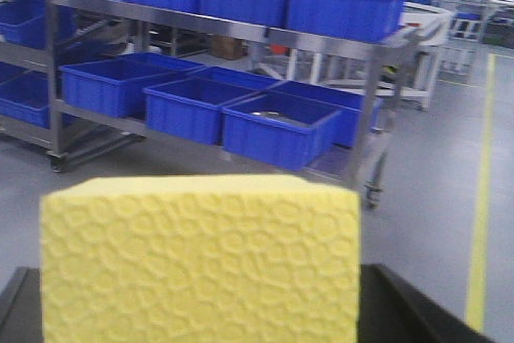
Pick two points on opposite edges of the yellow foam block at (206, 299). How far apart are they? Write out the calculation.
Actual size: about 5.3 cm
Edges: (41, 299), (358, 299)
Size in pixels = 358 - 41 = 317 px
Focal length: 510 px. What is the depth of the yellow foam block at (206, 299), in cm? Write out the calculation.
Distance from the camera = focal length * actual size / size in pixels = 510 * 5.3 / 317 = 8.5 cm
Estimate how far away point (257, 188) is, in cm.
8.2
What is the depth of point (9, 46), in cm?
254.6
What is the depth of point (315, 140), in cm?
195.7
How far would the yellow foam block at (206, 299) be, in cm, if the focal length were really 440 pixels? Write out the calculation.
Distance from the camera = focal length * actual size / size in pixels = 440 * 5.3 / 317 = 7.4 cm
